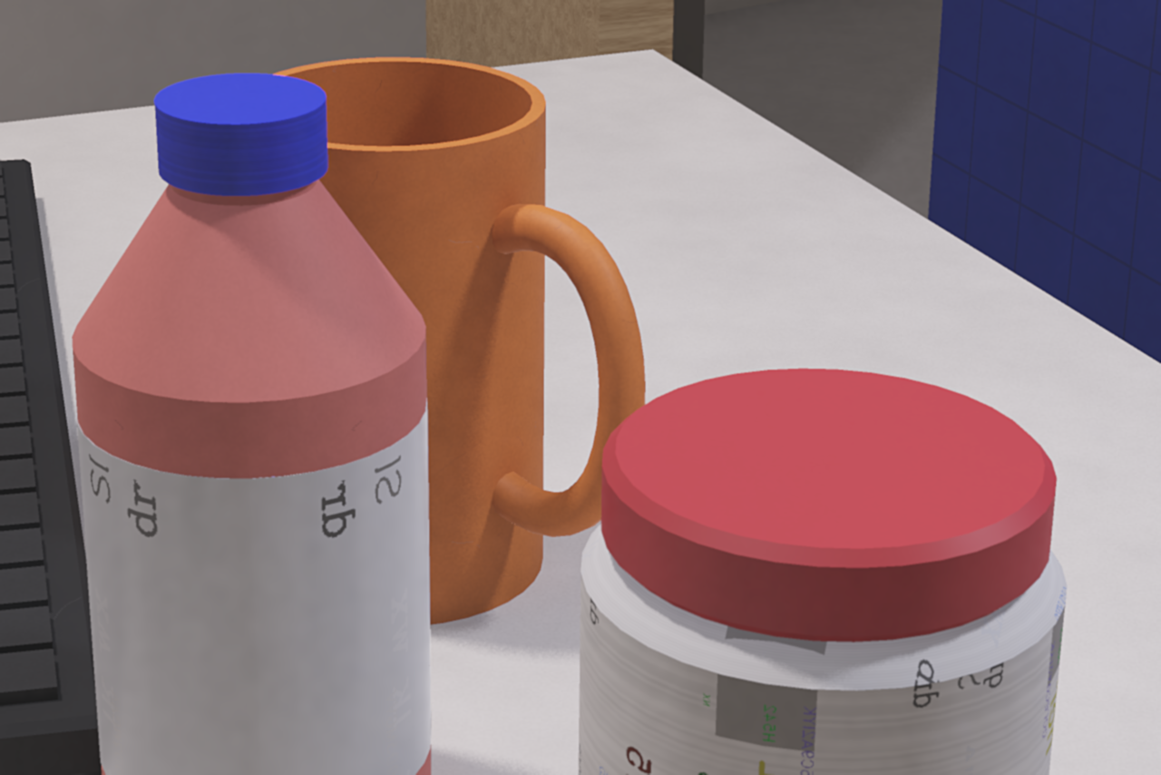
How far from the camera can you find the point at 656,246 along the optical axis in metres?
0.818

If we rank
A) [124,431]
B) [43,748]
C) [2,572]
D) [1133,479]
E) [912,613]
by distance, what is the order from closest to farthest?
1. [912,613]
2. [124,431]
3. [43,748]
4. [2,572]
5. [1133,479]

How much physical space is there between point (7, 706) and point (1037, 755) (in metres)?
0.225

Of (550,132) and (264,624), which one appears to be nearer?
(264,624)

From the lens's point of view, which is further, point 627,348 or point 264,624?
point 627,348

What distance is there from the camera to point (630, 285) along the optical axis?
2.582ft

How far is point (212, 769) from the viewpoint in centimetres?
48.4

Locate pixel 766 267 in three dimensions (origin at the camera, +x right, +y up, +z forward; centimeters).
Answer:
(5.6, 3.6, 80.2)

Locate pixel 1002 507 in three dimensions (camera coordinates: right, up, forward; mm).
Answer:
(61, -17, 386)

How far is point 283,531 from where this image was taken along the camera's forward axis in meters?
0.465

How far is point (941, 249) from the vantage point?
2.686 feet

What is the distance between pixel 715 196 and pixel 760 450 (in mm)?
464

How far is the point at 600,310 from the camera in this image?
0.551 meters

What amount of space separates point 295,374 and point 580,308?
0.317 meters

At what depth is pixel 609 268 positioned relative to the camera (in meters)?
0.552

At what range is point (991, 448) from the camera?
0.405m

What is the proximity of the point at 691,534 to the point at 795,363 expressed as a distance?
1.174 ft
